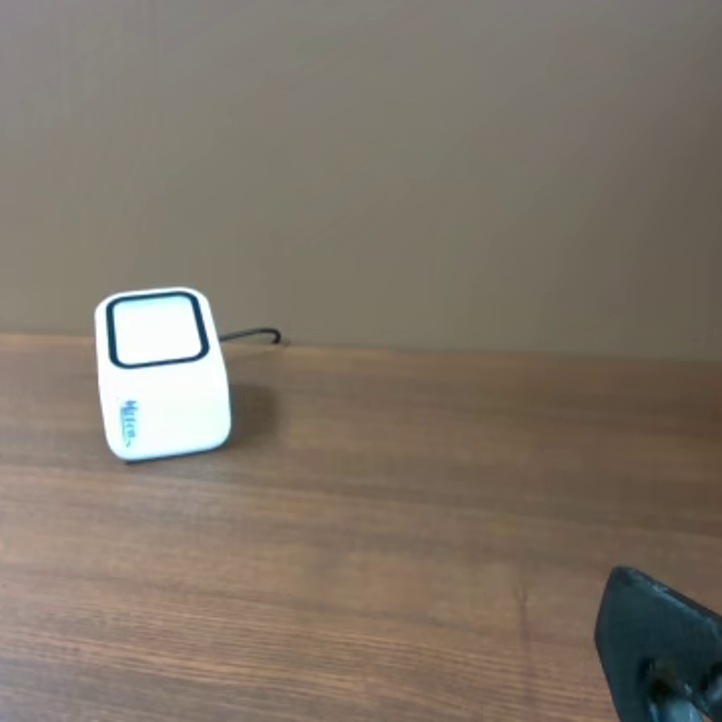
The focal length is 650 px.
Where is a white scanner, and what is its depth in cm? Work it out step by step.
Position in the image: (163, 380)
Endpoints: (99, 381), (222, 363)
Span in pixels = √((222 - 99)² + (381 - 363)²) = 124 px
True span ≈ 8.8 cm
Distance = focal length · true span / span in pixels = 650 · 8.8 / 124 = 46.1 cm
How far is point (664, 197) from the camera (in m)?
0.545
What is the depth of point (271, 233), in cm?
61.2
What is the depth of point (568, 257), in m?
0.580
